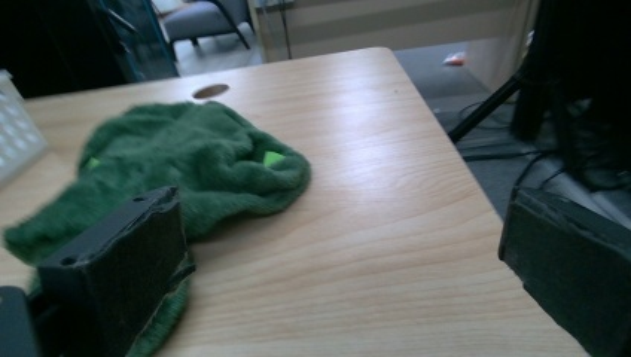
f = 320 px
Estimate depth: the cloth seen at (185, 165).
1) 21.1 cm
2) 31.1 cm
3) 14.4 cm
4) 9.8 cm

1

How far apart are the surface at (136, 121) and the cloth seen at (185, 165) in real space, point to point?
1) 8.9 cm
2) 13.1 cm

1

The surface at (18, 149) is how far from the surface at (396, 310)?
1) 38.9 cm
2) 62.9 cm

1

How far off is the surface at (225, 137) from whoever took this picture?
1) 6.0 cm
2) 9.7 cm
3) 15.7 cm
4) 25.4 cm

4

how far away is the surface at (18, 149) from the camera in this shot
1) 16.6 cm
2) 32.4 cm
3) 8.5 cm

2

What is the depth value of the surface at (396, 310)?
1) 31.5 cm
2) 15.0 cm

2

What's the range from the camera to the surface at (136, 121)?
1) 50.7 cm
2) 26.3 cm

2

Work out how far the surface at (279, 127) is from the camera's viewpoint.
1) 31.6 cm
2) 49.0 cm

1

